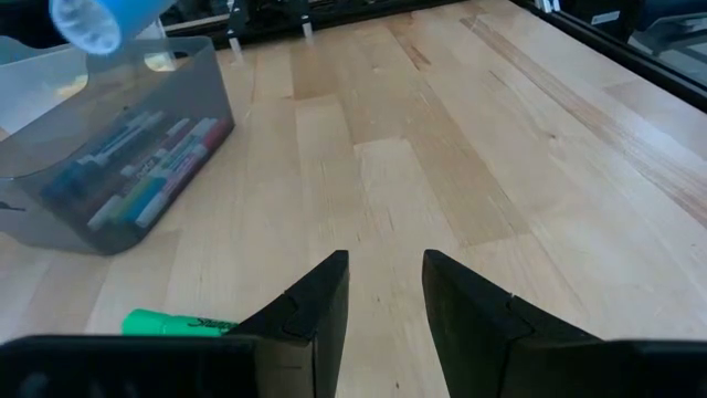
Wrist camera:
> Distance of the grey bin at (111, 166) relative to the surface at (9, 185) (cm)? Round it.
5 cm
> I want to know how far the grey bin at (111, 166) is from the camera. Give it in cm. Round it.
23 cm
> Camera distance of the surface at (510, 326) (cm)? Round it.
6 cm
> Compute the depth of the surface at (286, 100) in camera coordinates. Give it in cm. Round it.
39 cm
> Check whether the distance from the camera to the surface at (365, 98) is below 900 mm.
Yes
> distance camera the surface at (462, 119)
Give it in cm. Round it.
32 cm
